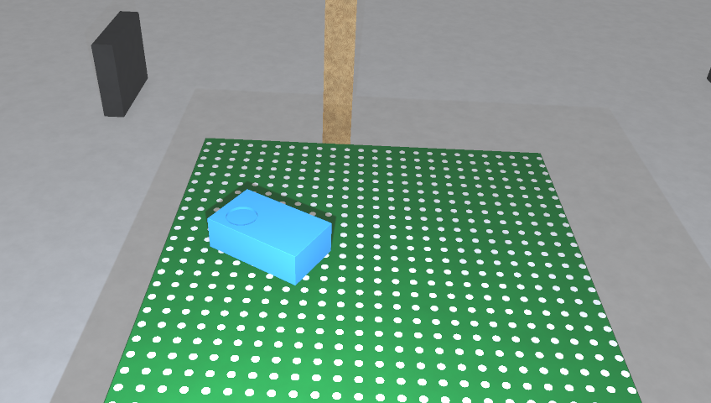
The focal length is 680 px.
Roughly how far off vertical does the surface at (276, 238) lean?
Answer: approximately 90°
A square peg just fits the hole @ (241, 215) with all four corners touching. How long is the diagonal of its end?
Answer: approximately 5 cm
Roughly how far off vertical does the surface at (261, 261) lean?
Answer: approximately 0°
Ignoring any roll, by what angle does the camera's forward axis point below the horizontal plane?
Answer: approximately 35°
